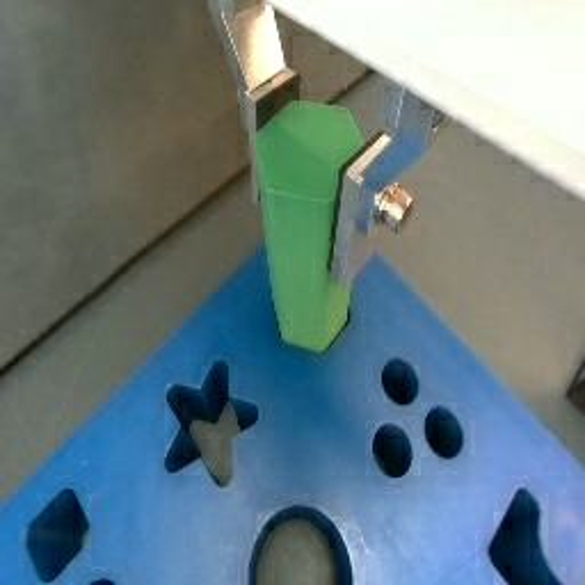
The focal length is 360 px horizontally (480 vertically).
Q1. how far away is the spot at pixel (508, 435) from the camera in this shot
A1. Around 17.0cm.

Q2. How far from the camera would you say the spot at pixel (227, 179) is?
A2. 29.3cm, roughly.

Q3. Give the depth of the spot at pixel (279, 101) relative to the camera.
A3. 14.3cm, roughly.

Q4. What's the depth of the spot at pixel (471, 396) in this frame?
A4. The spot at pixel (471, 396) sits about 17.7cm away.

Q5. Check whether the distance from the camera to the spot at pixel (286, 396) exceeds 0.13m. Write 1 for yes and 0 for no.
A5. 1

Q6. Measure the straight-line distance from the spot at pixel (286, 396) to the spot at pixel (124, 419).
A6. Best guess: 7.9cm.

